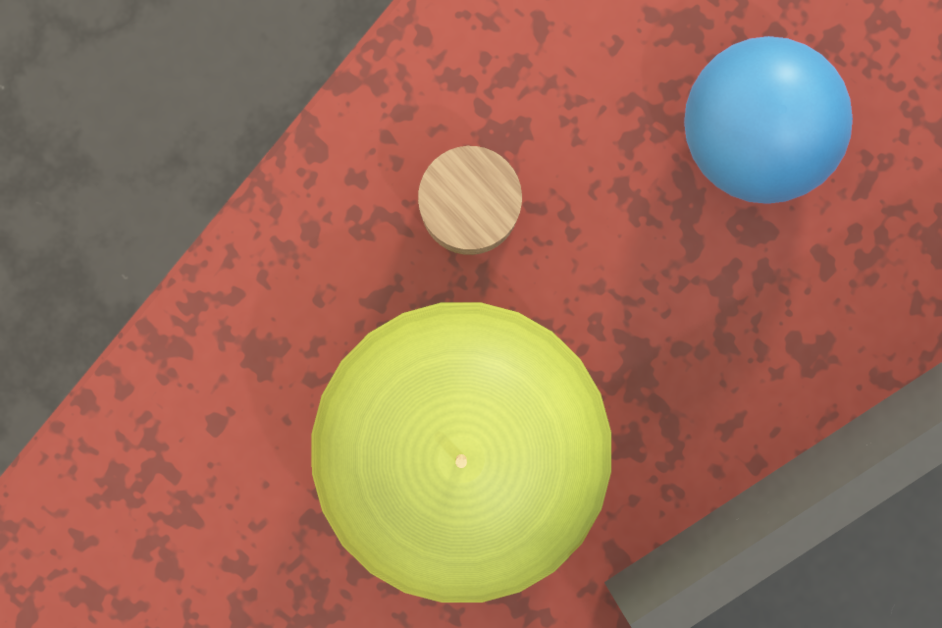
<question>Where along the depth axis is the cylinder at (469, 199), counting from the camera?
A) 45.8 cm
B) 26.7 cm</question>
<answer>A</answer>
<question>What's the range from the camera to the ball at (768, 120)?
A) 83.8 cm
B) 44.2 cm</question>
<answer>B</answer>
<question>If you measured straight from the ball at (768, 120) to the spot at (778, 129) with a ruler, what would you get, in cm?</question>
<answer>0.3 cm</answer>
<question>Say the depth of the spot at (804, 49).
A) 10.3 cm
B) 45.2 cm
C) 21.5 cm
D) 4.9 cm</question>
<answer>B</answer>
<question>Please estimate how far the spot at (234, 554) lies from the cylinder at (469, 199).
A) 16.3 cm
B) 8.2 cm
C) 11.6 cm
D) 5.8 cm</question>
<answer>C</answer>
<question>Work out how far the spot at (24, 354) is from the spot at (564, 571).
A) 371.2 cm
B) 77.5 cm
C) 169.6 cm
D) 812.5 cm</question>
<answer>B</answer>
<question>Using depth, how far is the spot at (741, 520) from the spot at (337, 385)?
A) 15.4 cm
B) 10.6 cm
C) 22.3 cm</question>
<answer>B</answer>
